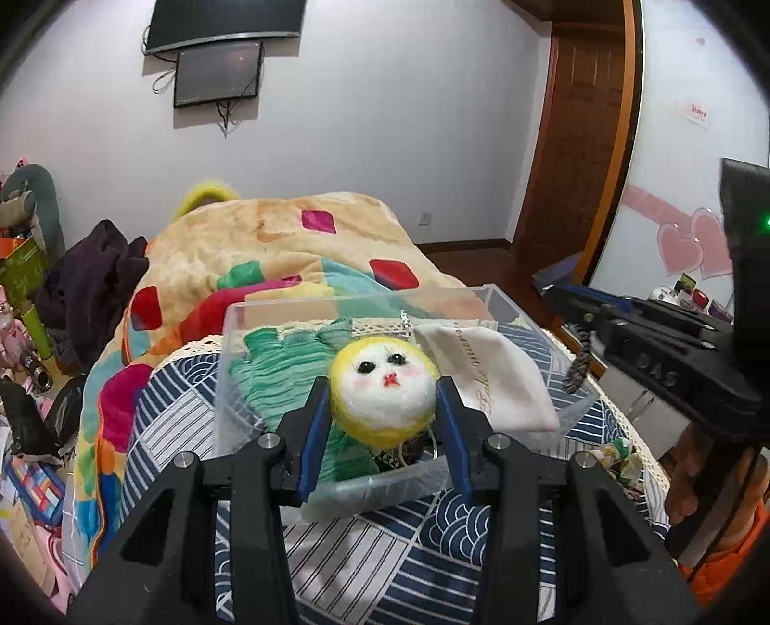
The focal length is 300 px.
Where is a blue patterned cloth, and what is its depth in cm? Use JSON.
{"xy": [407, 563], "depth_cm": 13.6}
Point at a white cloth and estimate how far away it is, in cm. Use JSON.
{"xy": [498, 381], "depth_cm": 15.9}
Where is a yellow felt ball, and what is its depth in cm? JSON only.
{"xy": [380, 378], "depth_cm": 11.0}
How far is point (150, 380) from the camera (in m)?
0.223
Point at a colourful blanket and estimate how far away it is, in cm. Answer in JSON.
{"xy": [332, 243], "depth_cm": 60.0}
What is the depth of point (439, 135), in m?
1.499
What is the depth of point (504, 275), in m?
1.878
